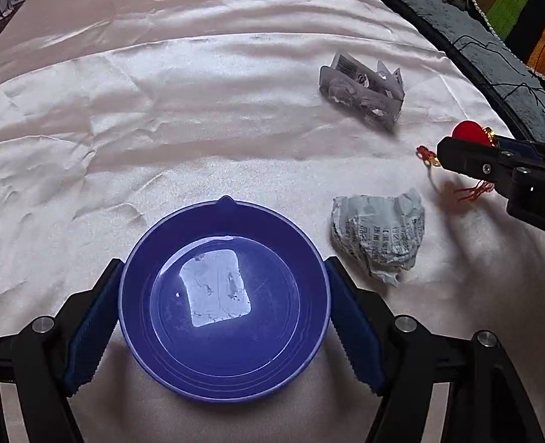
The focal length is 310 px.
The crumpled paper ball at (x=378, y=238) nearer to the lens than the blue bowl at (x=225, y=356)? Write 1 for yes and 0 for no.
0
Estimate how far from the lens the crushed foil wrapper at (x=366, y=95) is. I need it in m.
Looks like 0.190 metres.
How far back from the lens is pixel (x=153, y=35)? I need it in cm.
Pixel (x=153, y=35) sits about 22.2 centimetres away.
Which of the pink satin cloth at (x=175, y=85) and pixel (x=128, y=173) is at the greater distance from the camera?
The pink satin cloth at (x=175, y=85) is further.
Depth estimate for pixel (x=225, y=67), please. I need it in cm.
That's 20.9 centimetres.
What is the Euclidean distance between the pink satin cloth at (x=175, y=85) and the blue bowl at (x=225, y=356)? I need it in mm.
178 millimetres or so.
